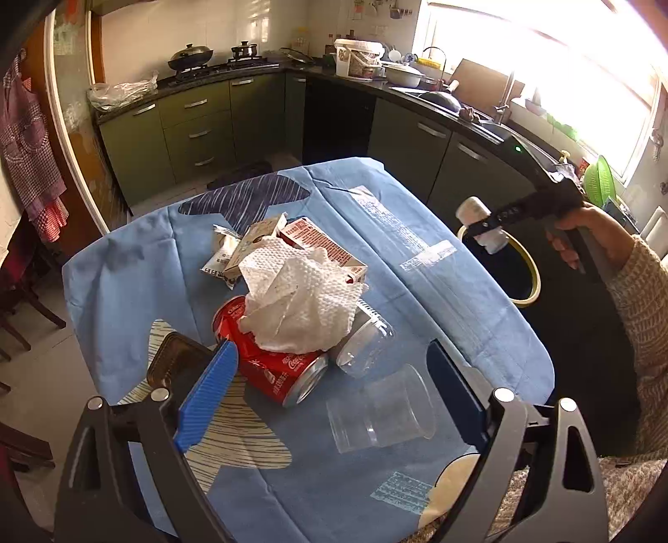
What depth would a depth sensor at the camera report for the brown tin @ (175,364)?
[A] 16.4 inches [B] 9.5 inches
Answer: B
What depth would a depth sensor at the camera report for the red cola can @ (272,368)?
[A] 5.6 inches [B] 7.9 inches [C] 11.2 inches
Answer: B
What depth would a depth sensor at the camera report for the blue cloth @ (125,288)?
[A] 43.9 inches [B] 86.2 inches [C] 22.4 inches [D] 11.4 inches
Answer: D
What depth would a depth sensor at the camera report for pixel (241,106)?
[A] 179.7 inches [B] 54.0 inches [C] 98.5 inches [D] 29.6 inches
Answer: B
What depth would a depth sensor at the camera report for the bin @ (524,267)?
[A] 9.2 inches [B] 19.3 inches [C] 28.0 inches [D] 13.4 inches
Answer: B
